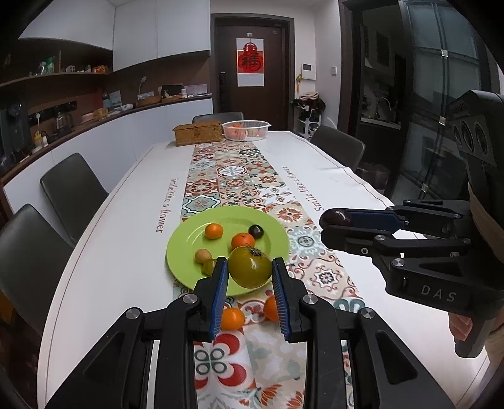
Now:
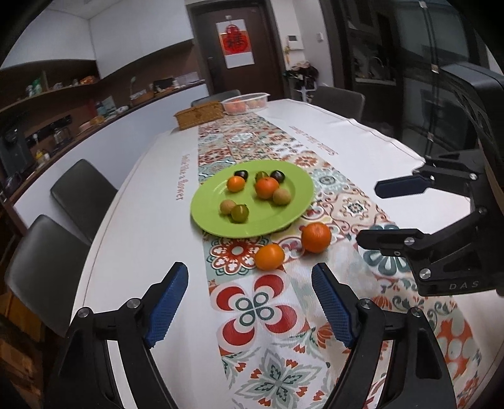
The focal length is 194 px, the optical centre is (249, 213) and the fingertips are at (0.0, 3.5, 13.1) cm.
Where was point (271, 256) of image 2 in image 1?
[232, 319]
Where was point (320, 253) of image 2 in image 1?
[279, 322]
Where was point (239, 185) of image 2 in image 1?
[217, 233]
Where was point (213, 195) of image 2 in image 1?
[190, 239]
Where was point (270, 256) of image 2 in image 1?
[231, 319]
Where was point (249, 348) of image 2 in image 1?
[201, 393]
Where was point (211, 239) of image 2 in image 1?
[181, 286]
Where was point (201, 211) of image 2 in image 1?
[175, 255]
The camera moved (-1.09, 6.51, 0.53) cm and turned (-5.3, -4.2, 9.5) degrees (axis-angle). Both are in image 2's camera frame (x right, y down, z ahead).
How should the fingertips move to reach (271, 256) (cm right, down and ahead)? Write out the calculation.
Match in image 1: (232, 319)
Lens distortion: too large to triangulate
Depth by eye ≈ 22.4 cm
Right of the camera = (x - centre x) · depth / focal length = (271 - 249) · 22.4 / 194 = 2.5 cm
Down from the camera = (y - centre y) · depth / focal length = (256 - 213) · 22.4 / 194 = 5.0 cm
Offset = (right, down, depth) - fingertips = (2.5, 5.0, 22.4) - (0.0, 3.5, 13.1) = (2.5, 1.5, 9.3) cm
If I closed now, would that point be between the fingertips? no
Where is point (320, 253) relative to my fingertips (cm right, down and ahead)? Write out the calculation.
Match in image 1: (279, 322)
Lens distortion: too large to triangulate
Depth by eye ≈ 23.9 cm
Right of the camera ≈ 9.3 cm
Down from the camera ≈ 5.2 cm
Offset = (right, down, depth) - fingertips = (9.3, 5.2, 23.9) - (0.0, 3.5, 13.1) = (9.3, 1.7, 10.8) cm
If I closed now, would that point be between the fingertips? no
